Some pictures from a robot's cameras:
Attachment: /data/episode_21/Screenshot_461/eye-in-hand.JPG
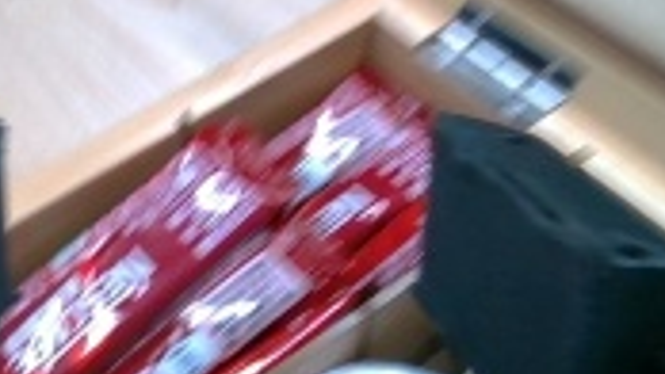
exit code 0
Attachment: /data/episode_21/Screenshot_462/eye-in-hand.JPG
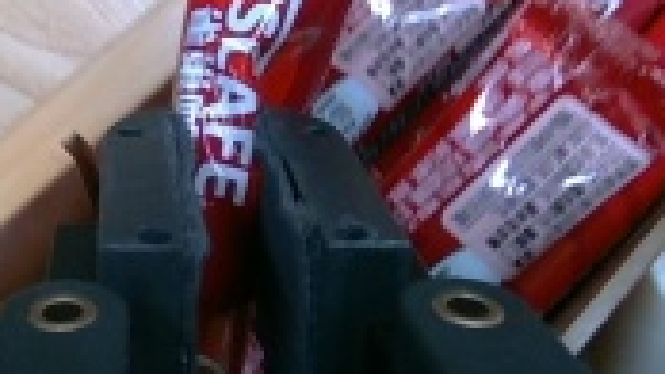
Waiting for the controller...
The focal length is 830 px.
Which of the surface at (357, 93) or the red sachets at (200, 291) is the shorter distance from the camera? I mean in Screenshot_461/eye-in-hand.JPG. red sachets at (200, 291)
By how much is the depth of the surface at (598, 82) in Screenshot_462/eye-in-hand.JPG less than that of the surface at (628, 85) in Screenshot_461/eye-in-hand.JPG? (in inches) 3.2
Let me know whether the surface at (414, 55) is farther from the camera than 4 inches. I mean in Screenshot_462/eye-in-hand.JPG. yes
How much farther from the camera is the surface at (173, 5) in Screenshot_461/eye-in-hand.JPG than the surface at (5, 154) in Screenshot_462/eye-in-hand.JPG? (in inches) 9.0
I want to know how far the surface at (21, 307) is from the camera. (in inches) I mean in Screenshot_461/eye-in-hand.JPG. 7.7
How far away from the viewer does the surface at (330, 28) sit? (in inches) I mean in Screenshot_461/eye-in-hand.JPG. 9.5
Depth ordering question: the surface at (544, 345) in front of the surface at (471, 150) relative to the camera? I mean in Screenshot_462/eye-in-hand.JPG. yes
